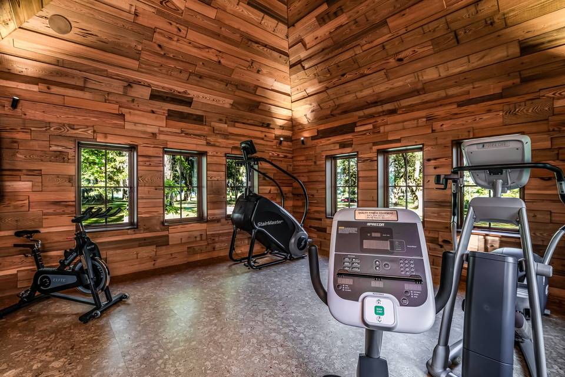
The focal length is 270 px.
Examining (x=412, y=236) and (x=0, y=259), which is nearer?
(x=412, y=236)

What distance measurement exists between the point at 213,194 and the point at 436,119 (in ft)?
11.9

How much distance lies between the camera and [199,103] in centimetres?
435

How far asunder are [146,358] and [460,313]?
2.95 meters

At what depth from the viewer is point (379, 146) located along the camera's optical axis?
4.31 meters

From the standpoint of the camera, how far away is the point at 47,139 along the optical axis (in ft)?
10.8

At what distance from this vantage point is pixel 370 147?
4.44 metres

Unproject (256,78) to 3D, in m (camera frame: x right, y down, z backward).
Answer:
(-0.41, -1.77, -4.32)

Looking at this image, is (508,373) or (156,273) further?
(156,273)

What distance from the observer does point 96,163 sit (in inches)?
148

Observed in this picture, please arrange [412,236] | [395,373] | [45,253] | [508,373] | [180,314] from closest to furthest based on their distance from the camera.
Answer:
[412,236] → [508,373] → [395,373] → [180,314] → [45,253]

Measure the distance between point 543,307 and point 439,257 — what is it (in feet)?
5.03

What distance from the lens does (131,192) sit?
402cm

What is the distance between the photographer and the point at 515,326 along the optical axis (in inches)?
78.3

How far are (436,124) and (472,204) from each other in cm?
224

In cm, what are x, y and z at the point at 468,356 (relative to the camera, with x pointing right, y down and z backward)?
(104, 94, -151)

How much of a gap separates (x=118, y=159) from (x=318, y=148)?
340cm

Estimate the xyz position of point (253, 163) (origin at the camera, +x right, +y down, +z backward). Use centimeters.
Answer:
(-46, -40, -431)

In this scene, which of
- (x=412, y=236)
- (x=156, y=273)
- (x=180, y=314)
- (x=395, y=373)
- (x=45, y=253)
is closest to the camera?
(x=412, y=236)

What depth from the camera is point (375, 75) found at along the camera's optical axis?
3742 mm

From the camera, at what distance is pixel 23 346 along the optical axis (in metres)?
2.18

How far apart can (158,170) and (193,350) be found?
9.19 feet

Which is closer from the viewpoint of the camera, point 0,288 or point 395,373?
point 395,373
